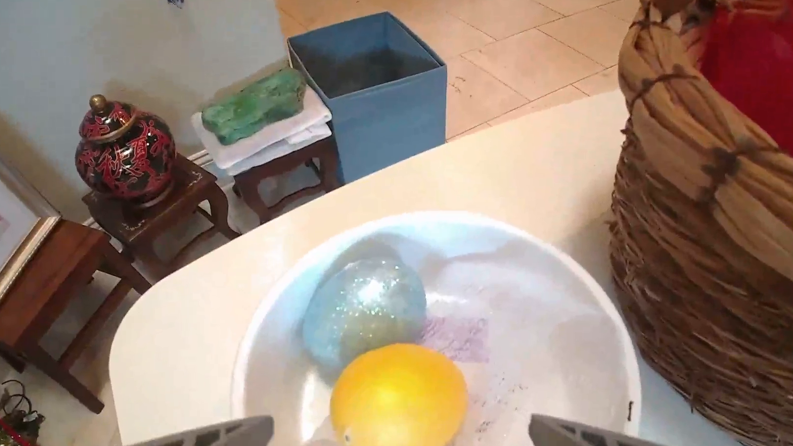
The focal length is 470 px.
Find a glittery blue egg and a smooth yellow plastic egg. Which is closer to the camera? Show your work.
Glittery blue egg: at (363, 307), depth ≈ 18.0 cm
Smooth yellow plastic egg: at (396, 405), depth ≈ 15.3 cm
Compare the depths: 15.3 < 18.0
Closer: smooth yellow plastic egg
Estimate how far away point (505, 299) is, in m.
0.204
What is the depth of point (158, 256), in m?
1.110
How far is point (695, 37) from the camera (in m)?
0.161
